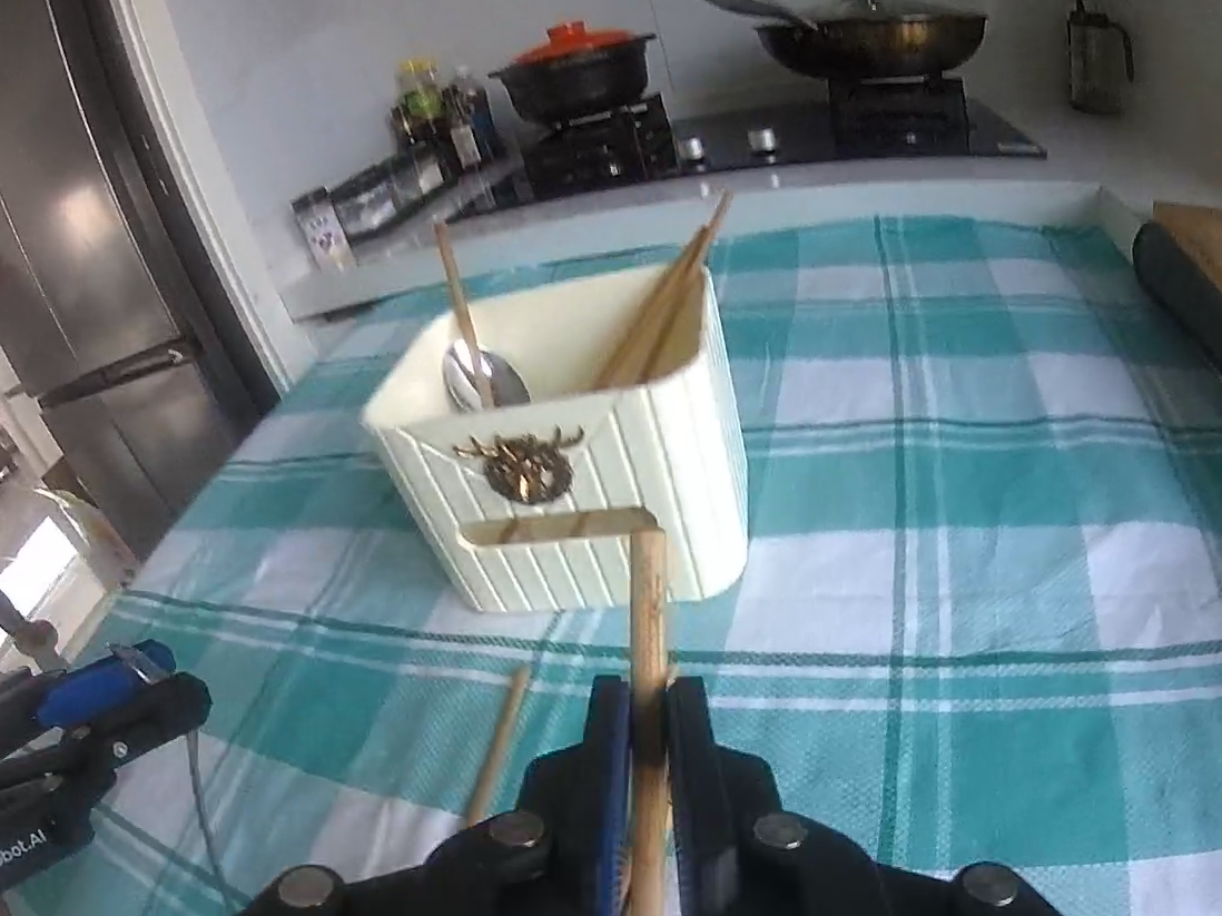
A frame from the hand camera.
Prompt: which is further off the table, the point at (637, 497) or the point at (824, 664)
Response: point at (637, 497)

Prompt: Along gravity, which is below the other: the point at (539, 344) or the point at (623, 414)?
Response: point at (539, 344)

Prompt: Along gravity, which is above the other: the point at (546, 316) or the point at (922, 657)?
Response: point at (546, 316)

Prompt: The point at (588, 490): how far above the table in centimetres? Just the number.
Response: 7.6

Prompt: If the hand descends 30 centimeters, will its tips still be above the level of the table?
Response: No

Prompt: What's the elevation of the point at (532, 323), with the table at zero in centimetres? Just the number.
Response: 10.2

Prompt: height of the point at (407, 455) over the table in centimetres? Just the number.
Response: 10.7

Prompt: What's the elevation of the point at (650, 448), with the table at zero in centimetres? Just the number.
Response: 9.4

